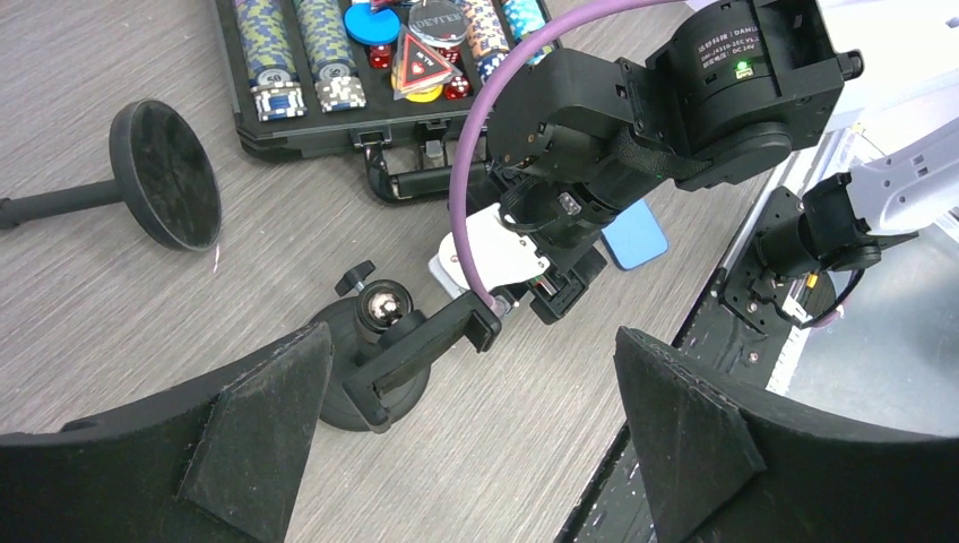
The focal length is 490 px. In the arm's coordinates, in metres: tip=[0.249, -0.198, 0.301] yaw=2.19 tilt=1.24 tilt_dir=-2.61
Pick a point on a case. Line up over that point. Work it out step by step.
Case: at (394, 123)
Going straight down, the gripper lands at: (423, 375)
Gap right in the picture ≈ -0.015 m
Gap up in the picture ≈ 0.241 m
Picture right, in the arm's axes = (cos(yaw), sin(yaw)) = (cos(2.19), sin(2.19)) = (-0.580, 0.814)
Picture up, in the arm's axes = (-sin(yaw), cos(yaw)) = (-0.814, -0.580)
Move = gap right × picture right + gap up × picture up = -0.015 × (-0.580, 0.814) + 0.241 × (-0.814, -0.580) = (-0.187, -0.152) m
New position = tip + move = (0.249, -0.198) + (-0.187, -0.152) = (0.062, -0.350) m
Length of the move = √((-0.187)² + (-0.152)²) = 0.241 m
Lined up before the move (within 0.02 m)? 0.241 ≥ 0.02, so no
